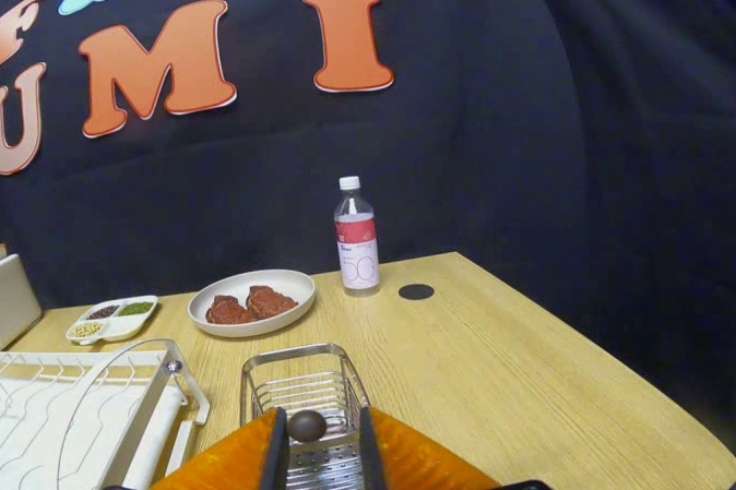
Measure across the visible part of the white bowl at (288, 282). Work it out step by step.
Real size ≈ 18.9 cm
Opposite edges: (190, 317), (314, 289)
Apparent size = √((314 - 190)² + (317 - 289)²) = 127 px
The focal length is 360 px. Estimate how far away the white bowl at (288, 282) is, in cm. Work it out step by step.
Depth = focal length · real size / apparent size = 360 · 18.9 / 127 = 53.6 cm
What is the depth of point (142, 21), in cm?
50.2
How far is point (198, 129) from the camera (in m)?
0.597
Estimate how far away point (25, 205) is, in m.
0.617
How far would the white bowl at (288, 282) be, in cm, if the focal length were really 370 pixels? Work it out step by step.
Depth = focal length · real size / apparent size = 370 · 18.9 / 127 = 55.1 cm
